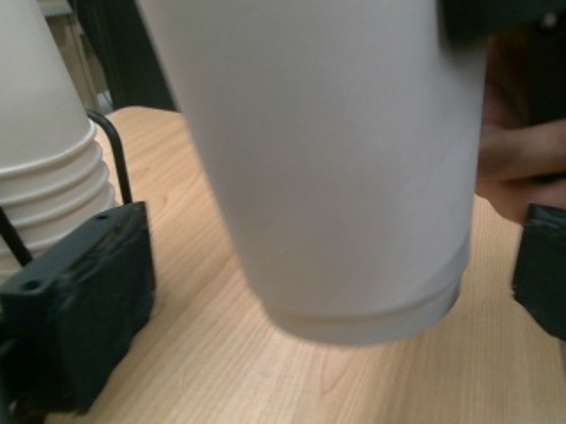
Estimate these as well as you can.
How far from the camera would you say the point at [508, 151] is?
5.3 inches or so.

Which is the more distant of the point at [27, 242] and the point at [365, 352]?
The farther one is the point at [365, 352].

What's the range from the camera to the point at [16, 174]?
7.2 inches or so.

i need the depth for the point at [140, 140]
It's roughly 20.6 inches from the lens.

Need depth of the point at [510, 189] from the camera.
Roughly 5.8 inches from the viewpoint.

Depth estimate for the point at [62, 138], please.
That's 7.8 inches.

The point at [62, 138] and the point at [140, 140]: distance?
About 13.4 inches apart.

